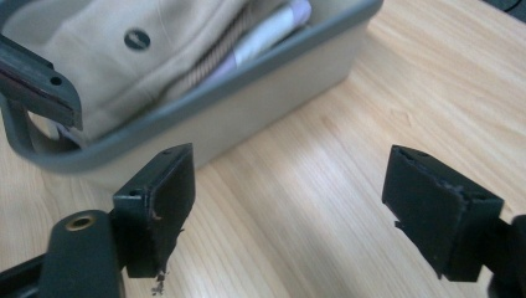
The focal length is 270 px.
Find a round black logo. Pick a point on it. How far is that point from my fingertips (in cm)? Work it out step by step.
Where the fingertips would meet: at (283, 164), depth ≈ 11.2 cm
Round black logo: at (135, 37), depth ≈ 16.7 cm
Ahead = object depth − fingertip depth = 16.7 − 11.2 = 5.5 cm
Right of the fingertips ≈ -8.8 cm
Down from the fingertips ≈ -7.5 cm
Straight-line distance = √(ahead² + right² + down²) = √(5.5² + (-8.8)² + (-7.5)²) = 12.8 cm
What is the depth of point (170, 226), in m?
0.075
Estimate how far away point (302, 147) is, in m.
0.229
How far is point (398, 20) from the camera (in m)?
0.300
